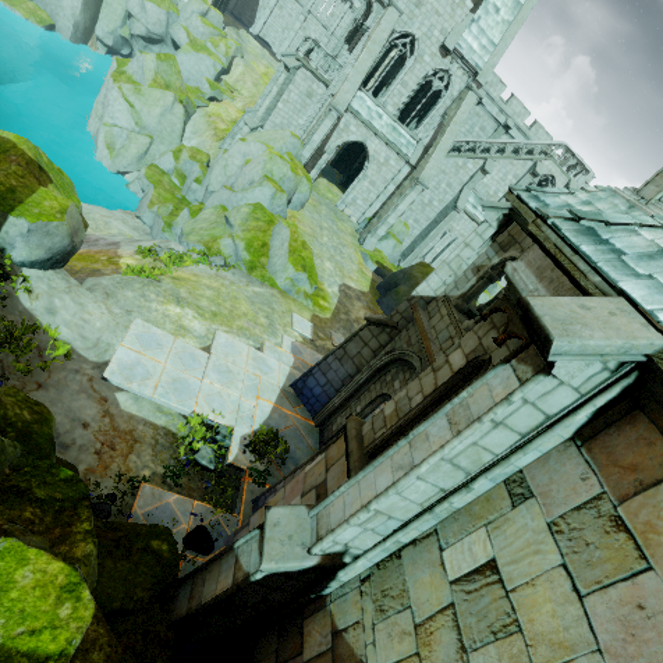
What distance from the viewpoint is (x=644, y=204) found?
861 centimetres

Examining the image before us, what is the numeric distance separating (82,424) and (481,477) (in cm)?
825

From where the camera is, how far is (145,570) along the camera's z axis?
673 centimetres

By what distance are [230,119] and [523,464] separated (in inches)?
1479

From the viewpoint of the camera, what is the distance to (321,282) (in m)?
22.4

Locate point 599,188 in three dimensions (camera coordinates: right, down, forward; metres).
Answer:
(5.79, -3.07, 9.42)

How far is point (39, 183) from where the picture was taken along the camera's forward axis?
425 inches

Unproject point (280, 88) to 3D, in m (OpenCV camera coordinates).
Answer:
(-3.28, -15.86, 29.52)

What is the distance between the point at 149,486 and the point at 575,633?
8.06 meters

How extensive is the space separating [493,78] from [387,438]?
125 feet

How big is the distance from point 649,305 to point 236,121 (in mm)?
37714

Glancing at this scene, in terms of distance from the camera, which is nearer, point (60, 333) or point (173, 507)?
point (173, 507)

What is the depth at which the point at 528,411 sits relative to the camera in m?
4.14

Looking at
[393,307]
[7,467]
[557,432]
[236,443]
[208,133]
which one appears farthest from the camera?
[208,133]

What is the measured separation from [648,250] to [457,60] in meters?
29.6

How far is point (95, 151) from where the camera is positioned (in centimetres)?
3250

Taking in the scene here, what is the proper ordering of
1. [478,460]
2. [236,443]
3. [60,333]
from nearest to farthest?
[478,460]
[60,333]
[236,443]

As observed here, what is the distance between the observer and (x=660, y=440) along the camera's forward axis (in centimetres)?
356

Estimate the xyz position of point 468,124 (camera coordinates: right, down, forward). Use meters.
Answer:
(10.58, -15.85, 34.02)

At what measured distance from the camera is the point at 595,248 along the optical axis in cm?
477

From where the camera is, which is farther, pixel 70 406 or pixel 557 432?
pixel 70 406

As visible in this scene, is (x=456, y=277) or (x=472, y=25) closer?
(x=456, y=277)

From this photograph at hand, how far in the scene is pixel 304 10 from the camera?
56.4 metres
